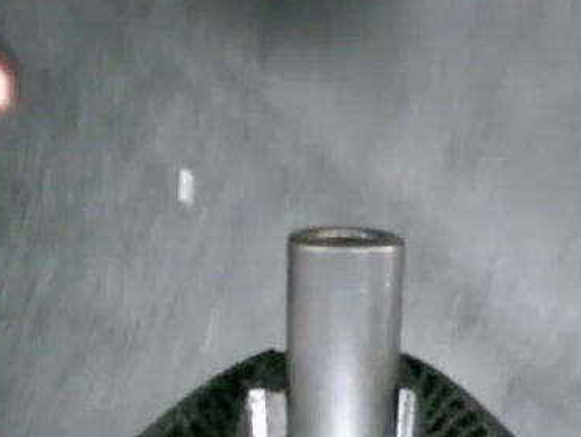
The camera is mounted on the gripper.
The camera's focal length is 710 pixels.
Estimate the camera's range to the spot at 390,176. 21.7 cm
Can you measure the grey sleeve located at 344,313 to the spot at 426,57? 10.9 cm
In terms of distance from the camera, does the spot at 553,409 exceed the grey sleeve located at 344,313? Reply YES or NO. YES
From this vantage point, how far off is the spot at 426,57? 20.4 cm
Is the spot at 355,33 more remote from the camera than the spot at 394,266? Reply YES or NO. YES
